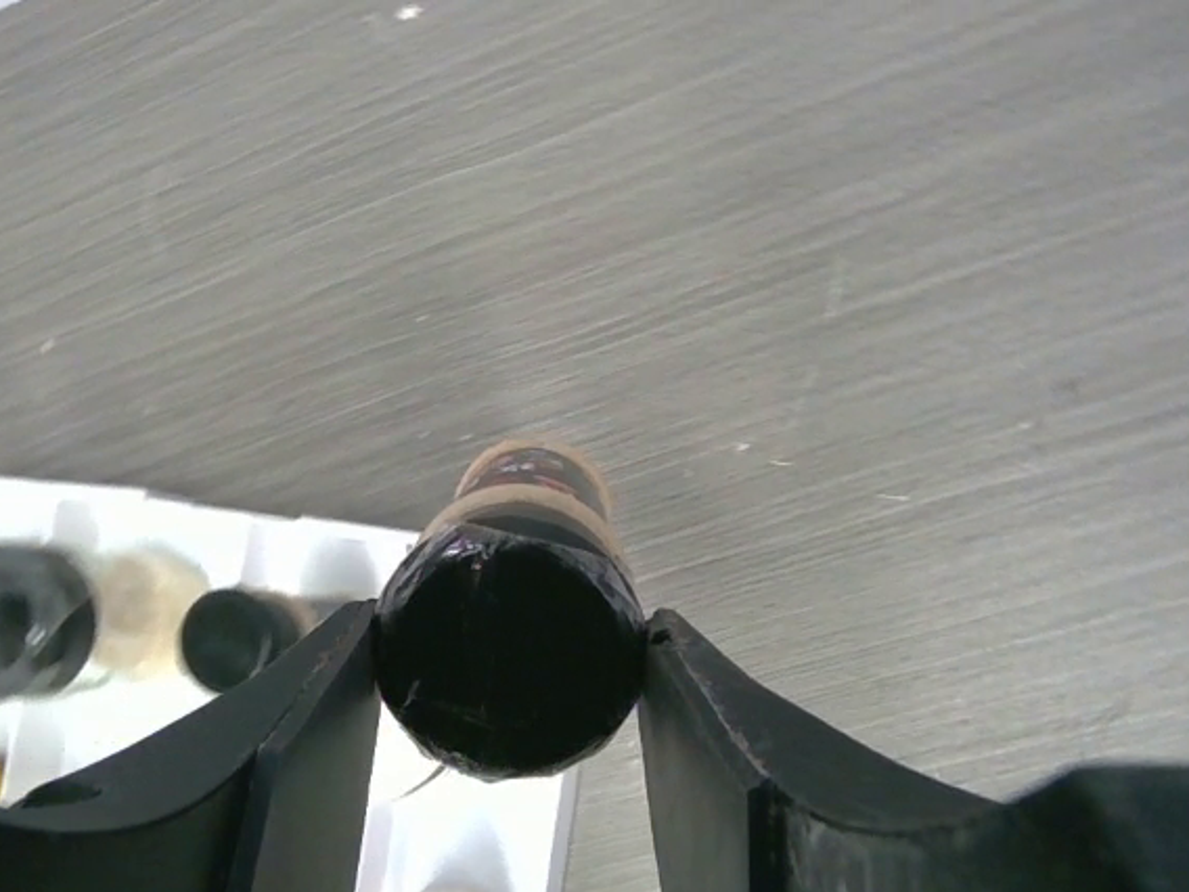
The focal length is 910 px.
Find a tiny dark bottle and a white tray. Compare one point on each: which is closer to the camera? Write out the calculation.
Tiny dark bottle: pixel (511, 618), depth ≈ 12.9 cm
White tray: pixel (321, 560), depth ≈ 43.6 cm
Depths: 12.9 < 43.6
Closer to the camera: tiny dark bottle
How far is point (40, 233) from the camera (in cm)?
50.0
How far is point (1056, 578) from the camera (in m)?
0.37
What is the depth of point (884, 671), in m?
0.38
